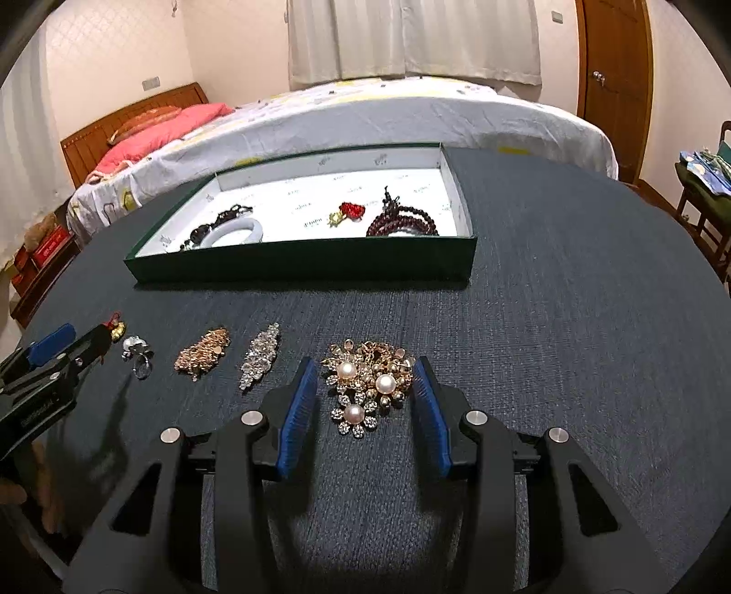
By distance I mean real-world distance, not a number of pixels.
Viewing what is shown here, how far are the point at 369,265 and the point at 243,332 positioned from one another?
0.315ft

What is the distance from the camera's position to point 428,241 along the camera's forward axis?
0.16m

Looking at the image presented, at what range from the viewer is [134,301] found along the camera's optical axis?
221 millimetres

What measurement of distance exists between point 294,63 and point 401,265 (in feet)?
6.76

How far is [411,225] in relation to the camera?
0.23 metres

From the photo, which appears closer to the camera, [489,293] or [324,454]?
[324,454]

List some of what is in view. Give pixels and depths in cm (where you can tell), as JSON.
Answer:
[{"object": "big pearl brooch", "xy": [368, 382], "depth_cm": 13.0}, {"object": "white bangle", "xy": [238, 232]}, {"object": "dark bead strand", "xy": [219, 219]}, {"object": "dark red bead bracelet", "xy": [402, 221]}, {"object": "green box", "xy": [302, 267], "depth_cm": 19.2}]

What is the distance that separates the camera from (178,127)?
3.377ft

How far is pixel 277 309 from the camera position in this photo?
0.615ft

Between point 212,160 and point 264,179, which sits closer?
point 264,179

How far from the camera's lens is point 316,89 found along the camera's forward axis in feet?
4.12

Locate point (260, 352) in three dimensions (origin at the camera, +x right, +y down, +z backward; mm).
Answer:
(-61, 33, -154)

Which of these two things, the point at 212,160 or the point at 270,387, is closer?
the point at 270,387

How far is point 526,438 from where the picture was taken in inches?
2.72

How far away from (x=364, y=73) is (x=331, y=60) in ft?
0.84

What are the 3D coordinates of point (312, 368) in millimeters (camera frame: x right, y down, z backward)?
(-22, 31, -113)

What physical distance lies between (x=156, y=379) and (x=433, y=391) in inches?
7.26

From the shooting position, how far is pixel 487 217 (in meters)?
0.24
